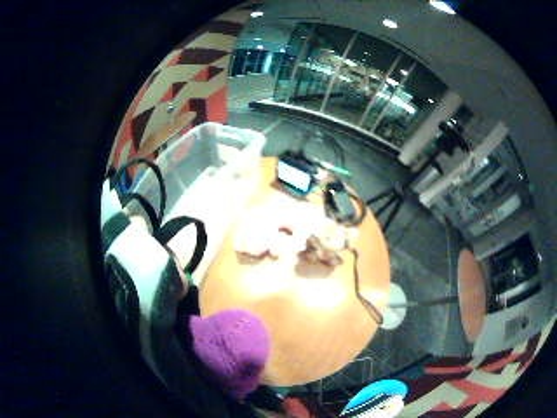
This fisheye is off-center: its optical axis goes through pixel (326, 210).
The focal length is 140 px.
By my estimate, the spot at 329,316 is 29.6 centimeters from the camera.
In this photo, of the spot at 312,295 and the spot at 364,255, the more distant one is the spot at 364,255.
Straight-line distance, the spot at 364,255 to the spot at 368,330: 23.9 centimeters.
